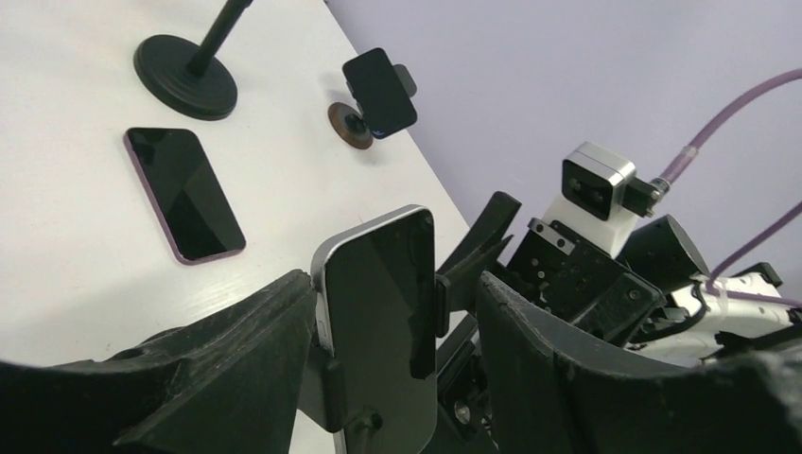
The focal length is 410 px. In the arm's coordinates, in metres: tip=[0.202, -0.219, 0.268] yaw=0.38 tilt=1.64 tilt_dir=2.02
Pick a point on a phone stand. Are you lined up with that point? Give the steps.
Phone stand: at (184, 76)
Where the gripper would land if lowered vertically: (349, 305)
Offset right in the image ≈ -0.121 m
Offset up in the image ≈ 0.353 m
Image right, in the arm's axes = (cos(yaw), sin(yaw)) = (cos(0.38), sin(0.38)) = (0.929, 0.371)
Image up, in the arm's axes = (-sin(yaw), cos(yaw)) = (-0.371, 0.929)
Move = offset right × image right + offset up × image up = -0.121 × (0.929, 0.371) + 0.353 × (-0.371, 0.929) = (-0.243, 0.283) m
New position = tip + move = (0.202, -0.219) + (-0.243, 0.283) = (-0.041, 0.064) m
Distance to move = √((-0.243)² + 0.283²) = 0.373 m
Lined up (within 0.02 m)? 0.373 ≥ 0.02, so no
